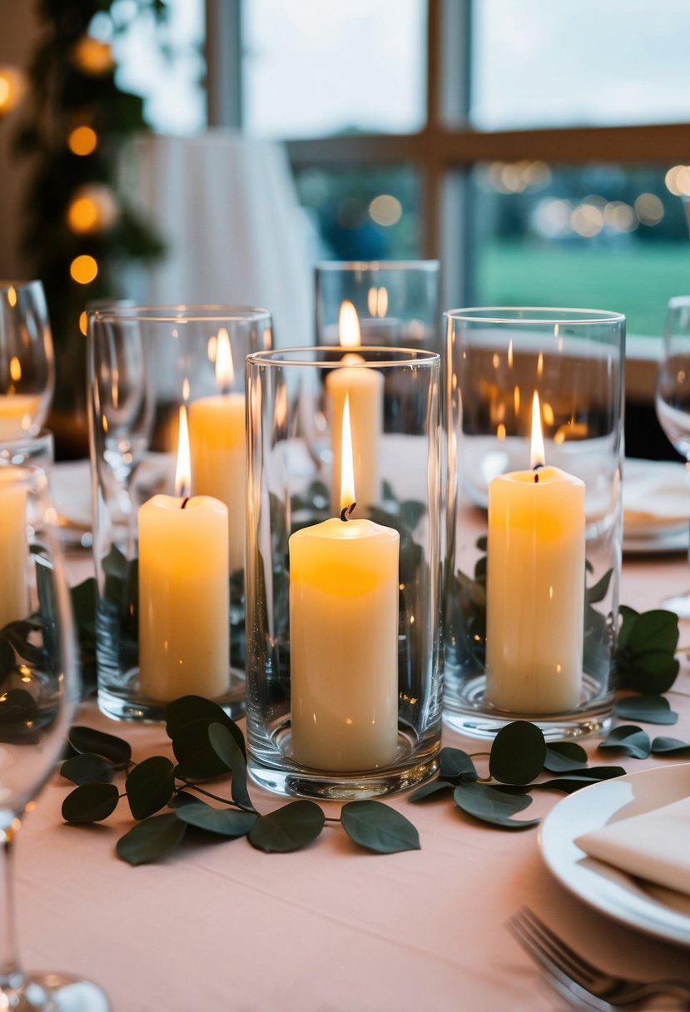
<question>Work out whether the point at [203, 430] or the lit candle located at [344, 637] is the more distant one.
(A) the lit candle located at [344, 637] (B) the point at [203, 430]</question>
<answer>(B)</answer>
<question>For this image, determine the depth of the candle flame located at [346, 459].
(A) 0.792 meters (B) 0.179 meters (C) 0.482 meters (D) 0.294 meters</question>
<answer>(A)</answer>
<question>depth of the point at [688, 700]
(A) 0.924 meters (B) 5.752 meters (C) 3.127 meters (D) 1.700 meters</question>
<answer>(A)</answer>
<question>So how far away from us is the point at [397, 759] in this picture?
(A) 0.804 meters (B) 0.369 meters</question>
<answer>(A)</answer>
